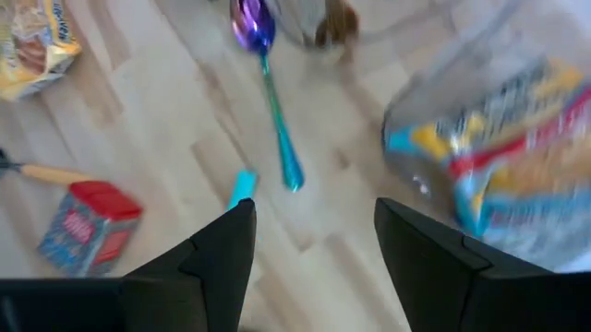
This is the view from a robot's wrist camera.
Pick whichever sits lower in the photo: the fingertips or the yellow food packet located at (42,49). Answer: the fingertips
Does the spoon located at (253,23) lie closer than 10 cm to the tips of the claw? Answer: nope
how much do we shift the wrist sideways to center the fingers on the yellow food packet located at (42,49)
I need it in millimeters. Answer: left by 280 mm
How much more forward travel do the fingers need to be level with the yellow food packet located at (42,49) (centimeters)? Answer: approx. 24.5 cm
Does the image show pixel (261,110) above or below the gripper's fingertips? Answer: above
